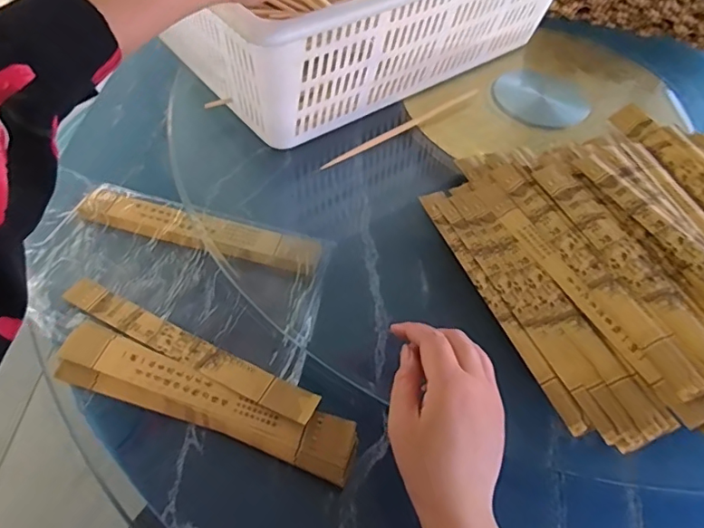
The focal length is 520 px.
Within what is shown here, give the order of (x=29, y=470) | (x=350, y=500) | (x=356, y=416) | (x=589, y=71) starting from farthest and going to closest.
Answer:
(x=29, y=470) > (x=589, y=71) > (x=356, y=416) > (x=350, y=500)

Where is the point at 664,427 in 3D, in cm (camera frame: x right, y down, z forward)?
(22.1, 11.6, 39.6)

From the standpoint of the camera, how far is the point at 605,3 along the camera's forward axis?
74.1 centimetres

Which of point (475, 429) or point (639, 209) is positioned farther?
point (639, 209)

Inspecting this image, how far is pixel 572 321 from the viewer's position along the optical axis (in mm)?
446

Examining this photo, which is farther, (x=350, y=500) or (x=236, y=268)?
(x=236, y=268)

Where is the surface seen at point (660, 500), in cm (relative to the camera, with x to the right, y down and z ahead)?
(23.2, 17.9, 42.3)

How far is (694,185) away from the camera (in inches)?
19.61

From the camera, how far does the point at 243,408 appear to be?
1.386 feet

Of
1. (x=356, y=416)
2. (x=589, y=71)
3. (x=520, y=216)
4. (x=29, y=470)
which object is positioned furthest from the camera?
(x=29, y=470)

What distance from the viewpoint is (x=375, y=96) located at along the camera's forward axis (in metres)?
0.605

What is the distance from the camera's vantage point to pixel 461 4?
0.562m

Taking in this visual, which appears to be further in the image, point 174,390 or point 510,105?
point 510,105

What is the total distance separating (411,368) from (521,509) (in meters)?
0.142

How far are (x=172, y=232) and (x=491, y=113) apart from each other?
1.369 ft

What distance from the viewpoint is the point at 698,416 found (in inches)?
15.44

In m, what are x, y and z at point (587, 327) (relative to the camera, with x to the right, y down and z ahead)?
(0.189, 0.051, 0.442)

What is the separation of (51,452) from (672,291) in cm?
112.8

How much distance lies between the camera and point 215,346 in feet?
1.493

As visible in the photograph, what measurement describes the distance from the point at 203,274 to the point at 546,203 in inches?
13.19

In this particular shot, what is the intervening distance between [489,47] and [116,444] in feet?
2.043

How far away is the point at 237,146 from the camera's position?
24.13 inches

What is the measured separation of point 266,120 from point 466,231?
0.749 feet
